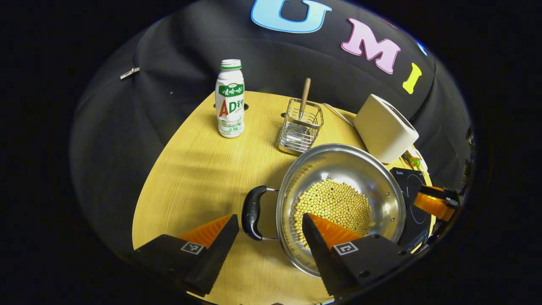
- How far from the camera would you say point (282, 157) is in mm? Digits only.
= 276
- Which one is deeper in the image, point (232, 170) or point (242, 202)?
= point (232, 170)
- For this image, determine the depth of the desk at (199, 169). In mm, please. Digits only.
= 230
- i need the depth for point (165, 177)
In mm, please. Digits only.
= 204
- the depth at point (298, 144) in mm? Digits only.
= 271
